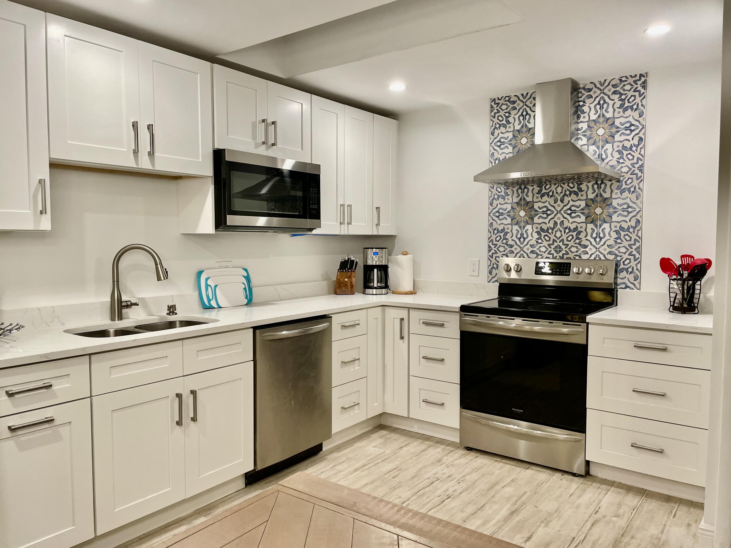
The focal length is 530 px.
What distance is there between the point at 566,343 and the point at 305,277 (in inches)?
74.8

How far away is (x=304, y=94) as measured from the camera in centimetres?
340

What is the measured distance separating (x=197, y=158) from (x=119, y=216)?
51 centimetres

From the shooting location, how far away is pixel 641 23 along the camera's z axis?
2467 millimetres

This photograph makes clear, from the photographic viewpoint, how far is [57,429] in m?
1.96

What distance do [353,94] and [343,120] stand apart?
20cm

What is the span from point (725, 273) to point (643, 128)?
1481mm

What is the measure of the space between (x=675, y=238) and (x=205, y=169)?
273 centimetres

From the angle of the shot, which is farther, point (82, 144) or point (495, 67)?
point (495, 67)

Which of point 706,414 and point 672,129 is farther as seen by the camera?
point 672,129

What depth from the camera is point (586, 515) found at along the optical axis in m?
2.51

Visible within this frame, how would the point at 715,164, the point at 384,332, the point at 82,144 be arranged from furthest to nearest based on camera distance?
the point at 384,332, the point at 715,164, the point at 82,144

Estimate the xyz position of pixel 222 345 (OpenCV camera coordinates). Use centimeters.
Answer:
(-70, 35, 256)

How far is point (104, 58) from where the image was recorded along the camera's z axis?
7.78ft

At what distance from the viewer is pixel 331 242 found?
163 inches

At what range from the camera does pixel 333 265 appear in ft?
13.7

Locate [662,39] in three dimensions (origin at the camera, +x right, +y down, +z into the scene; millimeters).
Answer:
(1493, -1182, 2648)

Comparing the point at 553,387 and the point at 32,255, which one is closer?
the point at 32,255

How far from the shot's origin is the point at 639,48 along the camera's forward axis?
9.11 ft

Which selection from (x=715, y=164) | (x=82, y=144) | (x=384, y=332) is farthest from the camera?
(x=384, y=332)

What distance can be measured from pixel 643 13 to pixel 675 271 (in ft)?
4.58

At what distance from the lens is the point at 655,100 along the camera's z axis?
3.15m

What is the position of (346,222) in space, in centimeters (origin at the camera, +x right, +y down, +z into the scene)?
(-14, -37, 381)
